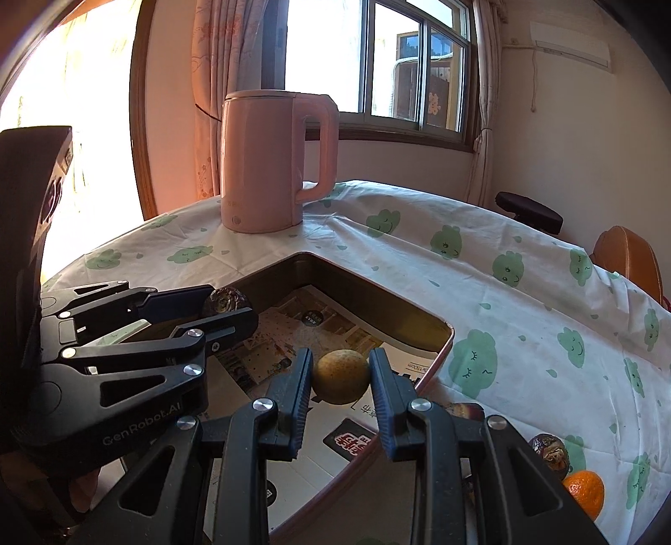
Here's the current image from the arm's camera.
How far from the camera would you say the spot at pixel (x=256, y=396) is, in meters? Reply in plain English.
The spot at pixel (x=256, y=396) sits 0.15 meters from the camera.
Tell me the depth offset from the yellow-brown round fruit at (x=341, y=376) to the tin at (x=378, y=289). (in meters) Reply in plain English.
Along the optical axis, the tin at (x=378, y=289) is offset behind the yellow-brown round fruit at (x=341, y=376) by 0.09 meters.
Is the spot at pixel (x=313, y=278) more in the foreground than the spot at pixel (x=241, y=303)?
No
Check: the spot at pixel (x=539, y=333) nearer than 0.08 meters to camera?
No
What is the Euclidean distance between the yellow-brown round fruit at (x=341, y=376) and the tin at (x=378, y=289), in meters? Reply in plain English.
Measured in 3D, the distance from the yellow-brown round fruit at (x=341, y=376) to the tin at (x=378, y=289) is 0.10 meters.
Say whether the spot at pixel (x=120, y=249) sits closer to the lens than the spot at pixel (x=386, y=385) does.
No
